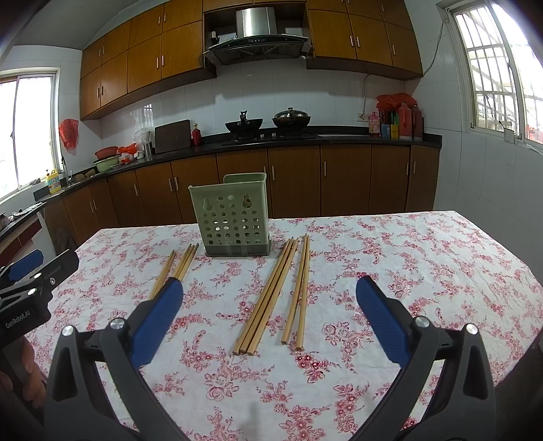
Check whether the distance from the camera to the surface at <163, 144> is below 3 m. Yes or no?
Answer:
Yes
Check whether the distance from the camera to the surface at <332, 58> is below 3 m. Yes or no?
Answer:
Yes
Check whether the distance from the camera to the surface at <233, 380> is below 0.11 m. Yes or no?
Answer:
No
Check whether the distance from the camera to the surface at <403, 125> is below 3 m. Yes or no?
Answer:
Yes
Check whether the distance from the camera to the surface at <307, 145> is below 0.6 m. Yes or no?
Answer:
No
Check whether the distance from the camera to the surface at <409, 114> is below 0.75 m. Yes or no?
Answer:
No
